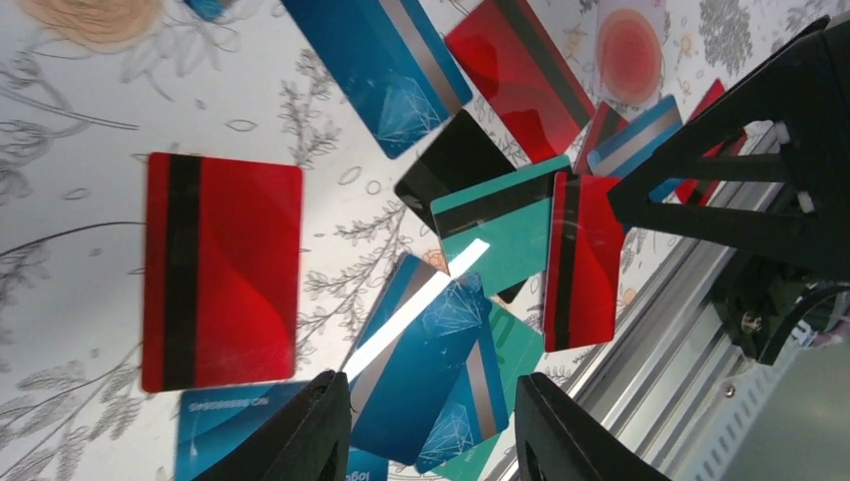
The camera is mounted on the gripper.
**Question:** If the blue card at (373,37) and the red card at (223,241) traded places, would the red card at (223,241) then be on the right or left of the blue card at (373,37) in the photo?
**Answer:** right

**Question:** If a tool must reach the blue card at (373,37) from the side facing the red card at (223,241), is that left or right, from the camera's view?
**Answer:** left

